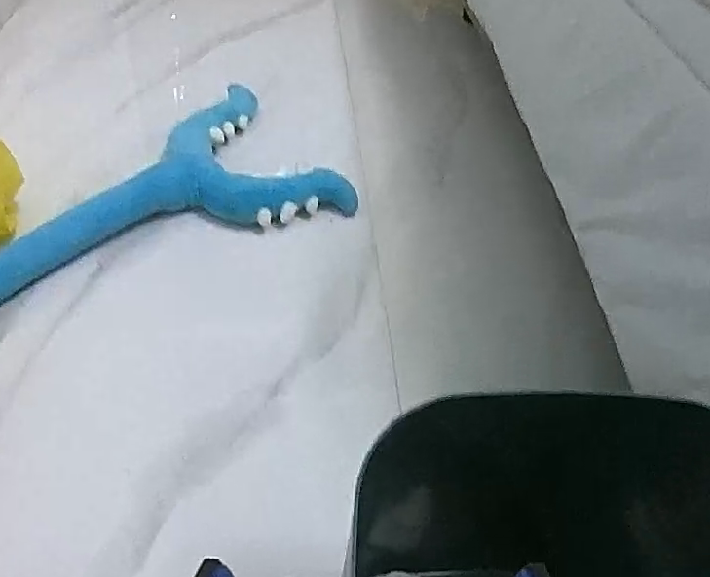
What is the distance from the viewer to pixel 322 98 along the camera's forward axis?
2.898ft

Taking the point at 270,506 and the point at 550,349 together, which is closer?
the point at 270,506

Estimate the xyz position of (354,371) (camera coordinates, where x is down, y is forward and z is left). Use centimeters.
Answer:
(8.1, 58.9, 0.1)

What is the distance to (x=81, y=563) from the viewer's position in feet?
1.447

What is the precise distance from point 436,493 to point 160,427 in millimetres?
301

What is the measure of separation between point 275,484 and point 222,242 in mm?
294

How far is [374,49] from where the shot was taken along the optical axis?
1.002 m

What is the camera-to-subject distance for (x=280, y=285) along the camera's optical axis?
2.123 feet

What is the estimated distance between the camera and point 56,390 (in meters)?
0.542

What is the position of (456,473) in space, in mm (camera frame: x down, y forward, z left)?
(101, 316, -56)

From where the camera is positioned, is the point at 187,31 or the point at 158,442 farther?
the point at 187,31

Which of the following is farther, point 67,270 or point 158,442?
point 67,270

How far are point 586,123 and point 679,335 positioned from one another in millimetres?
210

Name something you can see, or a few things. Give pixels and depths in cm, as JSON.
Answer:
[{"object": "dark teal plastic bin", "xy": [571, 449], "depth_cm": 30.7}]

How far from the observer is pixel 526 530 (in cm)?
41.4

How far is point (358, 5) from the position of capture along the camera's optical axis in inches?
44.09

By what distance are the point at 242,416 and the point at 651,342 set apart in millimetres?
363

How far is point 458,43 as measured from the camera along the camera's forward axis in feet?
3.452
